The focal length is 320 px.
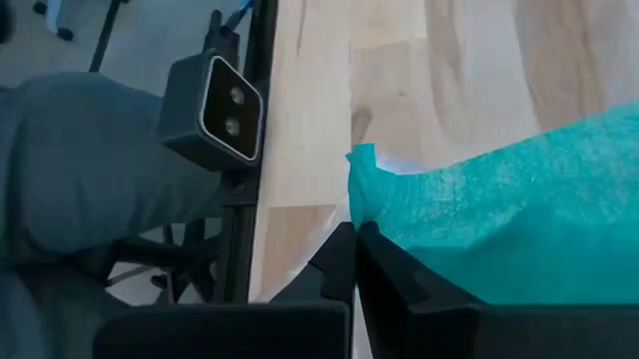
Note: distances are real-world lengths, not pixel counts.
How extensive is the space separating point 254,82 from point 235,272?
4.60 inches

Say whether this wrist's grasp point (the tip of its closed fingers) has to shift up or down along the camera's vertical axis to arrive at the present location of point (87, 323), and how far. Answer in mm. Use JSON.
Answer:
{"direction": "down", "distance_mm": 140}

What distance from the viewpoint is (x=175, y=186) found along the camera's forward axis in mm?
368

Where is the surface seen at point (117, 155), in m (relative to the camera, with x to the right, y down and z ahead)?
(-0.224, -0.027, 0.345)

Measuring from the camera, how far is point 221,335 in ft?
0.118

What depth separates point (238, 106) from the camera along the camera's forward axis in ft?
0.533

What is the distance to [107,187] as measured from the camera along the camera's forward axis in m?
0.344

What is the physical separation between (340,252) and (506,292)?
0.285 feet

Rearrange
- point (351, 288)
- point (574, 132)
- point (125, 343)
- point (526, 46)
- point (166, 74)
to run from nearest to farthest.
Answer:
1. point (125, 343)
2. point (351, 288)
3. point (574, 132)
4. point (526, 46)
5. point (166, 74)

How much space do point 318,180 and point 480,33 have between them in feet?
0.379

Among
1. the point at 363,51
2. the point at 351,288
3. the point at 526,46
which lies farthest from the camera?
the point at 363,51

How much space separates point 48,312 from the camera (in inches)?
13.25

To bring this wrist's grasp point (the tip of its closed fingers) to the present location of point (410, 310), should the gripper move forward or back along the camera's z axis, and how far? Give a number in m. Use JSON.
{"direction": "back", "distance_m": 0.053}

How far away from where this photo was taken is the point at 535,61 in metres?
0.155

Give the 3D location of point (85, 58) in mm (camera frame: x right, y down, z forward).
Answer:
(-1211, -613, 1611)

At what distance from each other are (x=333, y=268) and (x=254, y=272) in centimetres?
10.6

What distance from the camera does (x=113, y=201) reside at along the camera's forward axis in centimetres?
34.9

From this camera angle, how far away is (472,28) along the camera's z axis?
0.560ft

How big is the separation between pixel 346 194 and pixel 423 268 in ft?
0.304

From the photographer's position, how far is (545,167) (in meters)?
0.137

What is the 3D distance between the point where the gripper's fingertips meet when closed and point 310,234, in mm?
58

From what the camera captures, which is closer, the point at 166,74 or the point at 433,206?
the point at 433,206

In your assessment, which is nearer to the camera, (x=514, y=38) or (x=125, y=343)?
(x=125, y=343)

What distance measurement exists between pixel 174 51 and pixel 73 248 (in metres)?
1.322

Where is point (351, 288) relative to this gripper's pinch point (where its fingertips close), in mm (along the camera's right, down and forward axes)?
(-5, 3, -45)

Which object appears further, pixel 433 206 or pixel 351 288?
pixel 433 206

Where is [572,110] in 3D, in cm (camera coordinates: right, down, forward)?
(11.0, -3.1, 14.3)
